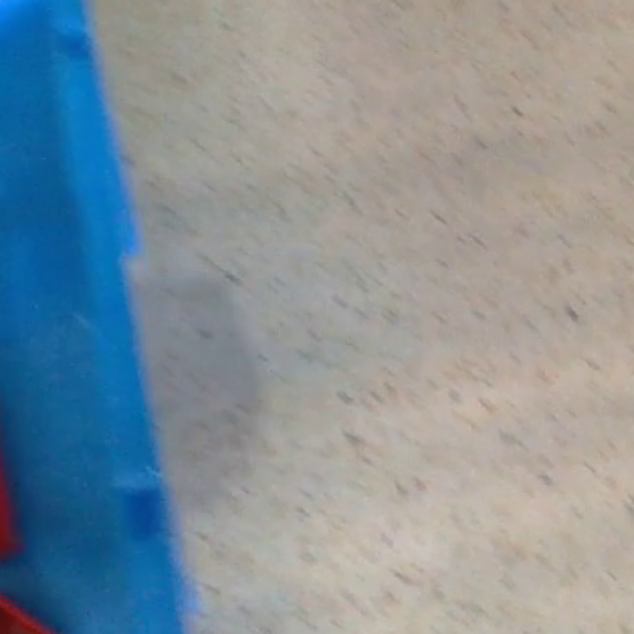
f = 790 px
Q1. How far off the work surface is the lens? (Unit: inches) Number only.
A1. 10.8

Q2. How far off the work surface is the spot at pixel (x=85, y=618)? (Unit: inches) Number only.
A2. 0.0

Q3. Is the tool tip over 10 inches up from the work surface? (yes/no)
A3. No

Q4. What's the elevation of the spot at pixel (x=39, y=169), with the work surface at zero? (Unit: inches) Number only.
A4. 1.3

